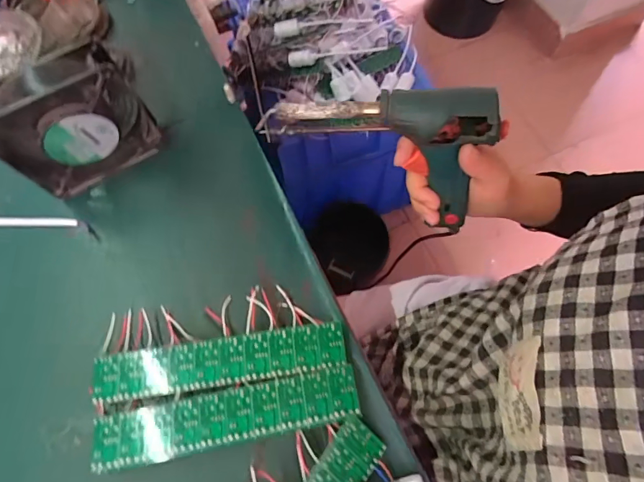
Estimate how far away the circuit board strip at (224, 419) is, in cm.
33.3
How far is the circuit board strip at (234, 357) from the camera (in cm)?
35.2
